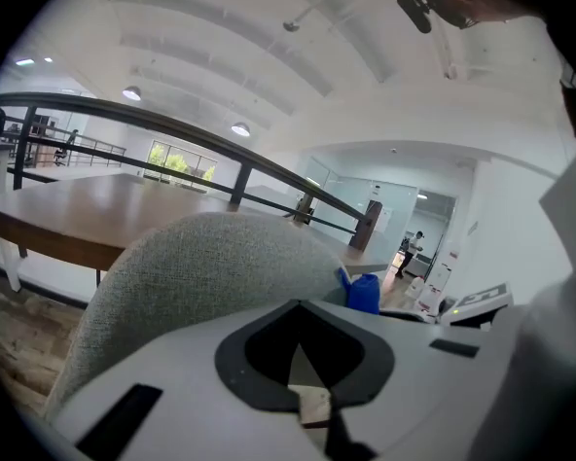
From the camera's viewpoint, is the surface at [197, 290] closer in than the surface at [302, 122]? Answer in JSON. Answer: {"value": true}
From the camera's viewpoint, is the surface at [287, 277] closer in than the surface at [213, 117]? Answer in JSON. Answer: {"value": true}
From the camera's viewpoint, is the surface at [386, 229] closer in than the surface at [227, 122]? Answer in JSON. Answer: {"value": true}
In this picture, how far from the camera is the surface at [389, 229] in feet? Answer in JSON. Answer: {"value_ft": 10.6}
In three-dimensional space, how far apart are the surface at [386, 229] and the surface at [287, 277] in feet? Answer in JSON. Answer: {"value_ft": 13.1}
